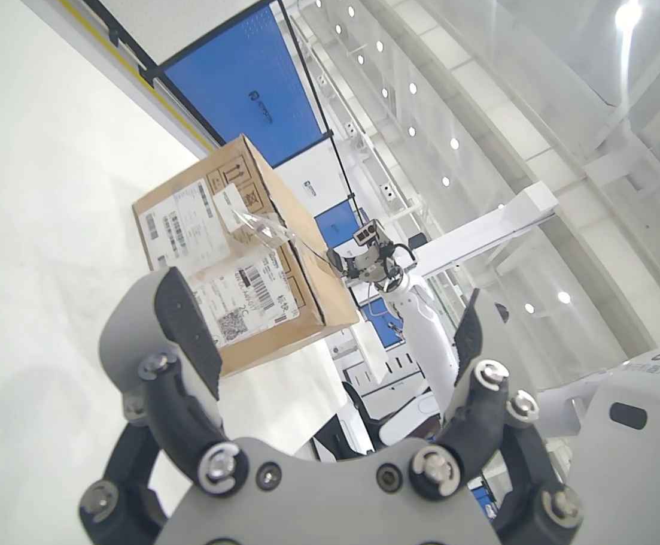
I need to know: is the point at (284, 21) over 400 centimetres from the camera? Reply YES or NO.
NO
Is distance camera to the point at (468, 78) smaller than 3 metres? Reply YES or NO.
NO
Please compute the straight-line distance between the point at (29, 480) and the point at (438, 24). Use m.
7.972 metres
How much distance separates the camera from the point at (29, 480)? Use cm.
14.5 centimetres
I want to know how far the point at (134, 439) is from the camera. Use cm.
7.6 centimetres
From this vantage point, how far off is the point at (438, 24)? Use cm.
566.5 centimetres
